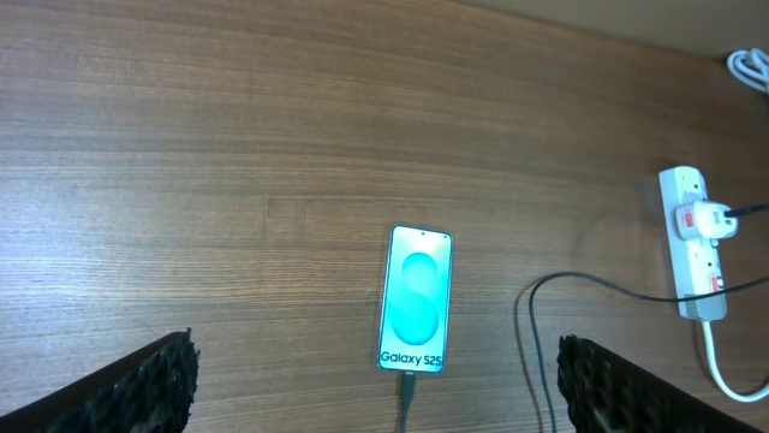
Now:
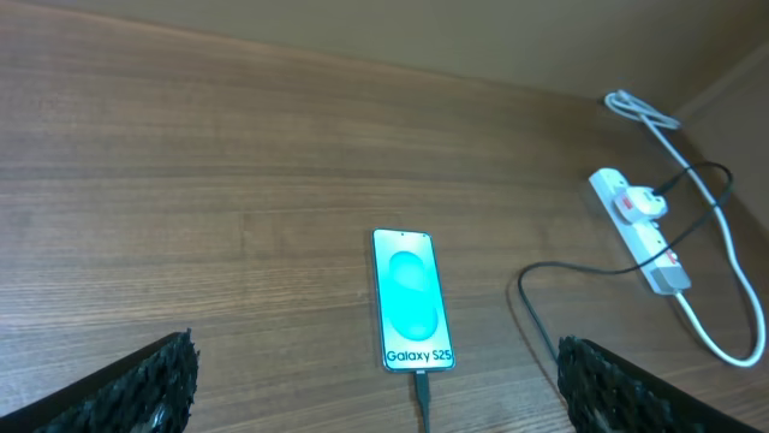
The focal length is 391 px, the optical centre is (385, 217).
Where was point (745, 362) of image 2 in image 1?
[745, 398]
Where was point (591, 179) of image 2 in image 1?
[662, 176]
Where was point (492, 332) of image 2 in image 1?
[489, 341]
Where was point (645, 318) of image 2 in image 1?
[658, 341]
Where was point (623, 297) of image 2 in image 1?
[641, 317]
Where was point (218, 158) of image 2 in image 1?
[248, 130]
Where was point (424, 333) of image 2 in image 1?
[421, 338]
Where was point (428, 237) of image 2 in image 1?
[449, 238]
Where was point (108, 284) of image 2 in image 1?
[143, 264]
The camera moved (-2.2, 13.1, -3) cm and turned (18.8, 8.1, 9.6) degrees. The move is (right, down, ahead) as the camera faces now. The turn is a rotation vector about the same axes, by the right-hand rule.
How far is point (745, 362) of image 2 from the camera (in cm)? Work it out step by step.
Same point in image 1: (745, 398)
Lens distortion: small
With the camera's turn undone = (745, 398) rotated by (-18.8, -8.1, -9.6) degrees = (746, 479)
Parallax in y = 479 - 362 = 117 px
Pixels from centre = 479 - 217 = 262 px
Depth = (focal length · move down - pixels from centre · move ahead) / parallax = (391 · 13.1 - 262 · (-3)) / 117 = (5122.1 - (-786)) / 117 = 5908.1 / 117 = 50.5 cm
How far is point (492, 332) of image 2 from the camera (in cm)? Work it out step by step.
Same point in image 1: (489, 341)
Lens distortion: small
With the camera's turn undone = (489, 341) rotated by (-18.8, -8.1, -9.6) degrees = (477, 478)
Parallax in y = 478 - 332 = 146 px
Pixels from centre = 478 - 217 = 261 px
Depth = (focal length · move down - pixels from centre · move ahead) / parallax = (391 · 13.1 - 261 · (-3)) / 146 = (5122.1 - (-783)) / 146 = 5905.1 / 146 = 40.4 cm
